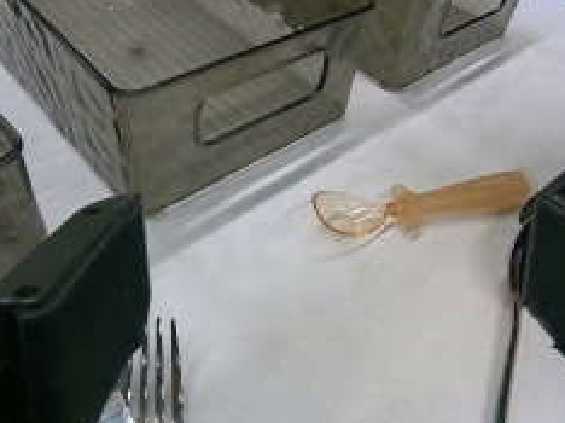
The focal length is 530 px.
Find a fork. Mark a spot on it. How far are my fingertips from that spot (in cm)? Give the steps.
Where the fingertips would meet: pixel (341, 221), depth ≈ 11.4 cm
Fork: pixel (153, 400), depth ≈ 19.7 cm
Ahead = object depth − fingertip depth = 19.7 − 11.4 = 8.3 cm
Right of the fingertips ≈ -6.4 cm
Down from the fingertips ≈ 7.3 cm
Distance = √(ahead² + right² + down²) = √(8.3² + (-6.4)² + 7.3²) = 12.8 cm
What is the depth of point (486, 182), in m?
0.285
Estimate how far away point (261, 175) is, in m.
0.288
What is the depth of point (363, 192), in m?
0.288
